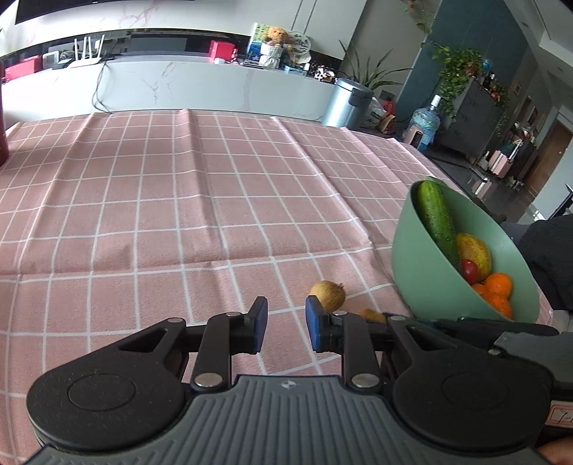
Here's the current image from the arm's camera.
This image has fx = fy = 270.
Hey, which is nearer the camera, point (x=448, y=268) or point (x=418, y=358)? Point (x=418, y=358)
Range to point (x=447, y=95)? Around 205.6cm
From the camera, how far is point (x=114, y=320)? Around 15.0cm
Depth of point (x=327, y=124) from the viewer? Around 158.9cm
